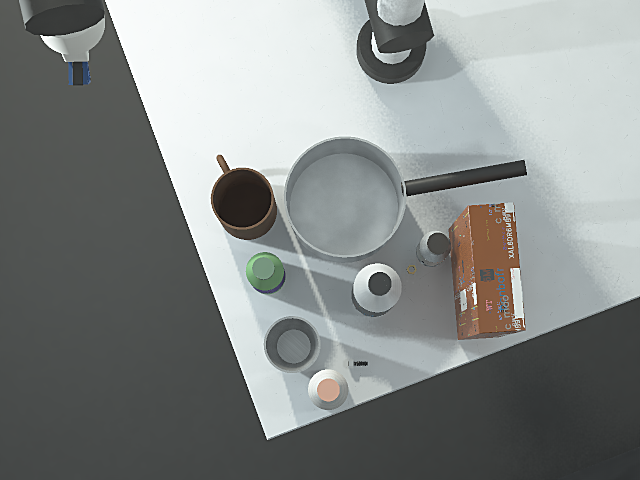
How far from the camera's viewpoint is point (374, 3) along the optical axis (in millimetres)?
1475

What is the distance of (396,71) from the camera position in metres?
1.630

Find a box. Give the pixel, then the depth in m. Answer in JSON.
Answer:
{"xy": [486, 272], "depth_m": 1.404}

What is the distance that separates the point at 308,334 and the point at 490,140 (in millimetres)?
394

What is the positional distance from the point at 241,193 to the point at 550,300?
47.7 cm

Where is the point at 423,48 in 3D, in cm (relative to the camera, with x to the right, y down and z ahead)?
(15.1, -28.0, 163.4)

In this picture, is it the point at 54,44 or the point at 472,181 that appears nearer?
the point at 54,44

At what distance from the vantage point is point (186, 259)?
2504 mm

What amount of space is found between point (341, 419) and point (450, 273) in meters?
0.911

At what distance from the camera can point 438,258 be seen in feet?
5.084

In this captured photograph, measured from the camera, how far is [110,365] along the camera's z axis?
8.119ft

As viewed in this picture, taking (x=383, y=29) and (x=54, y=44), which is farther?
(x=383, y=29)

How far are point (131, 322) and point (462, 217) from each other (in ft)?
3.938

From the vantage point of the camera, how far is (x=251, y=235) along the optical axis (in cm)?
159.2

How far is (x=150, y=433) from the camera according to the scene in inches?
96.68

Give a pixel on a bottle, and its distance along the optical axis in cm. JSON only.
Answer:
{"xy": [376, 290], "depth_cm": 142.5}

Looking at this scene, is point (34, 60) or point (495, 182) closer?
point (495, 182)

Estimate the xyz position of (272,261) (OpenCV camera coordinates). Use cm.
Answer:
(-6.5, 2.9, 152.8)

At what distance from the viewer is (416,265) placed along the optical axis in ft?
5.345
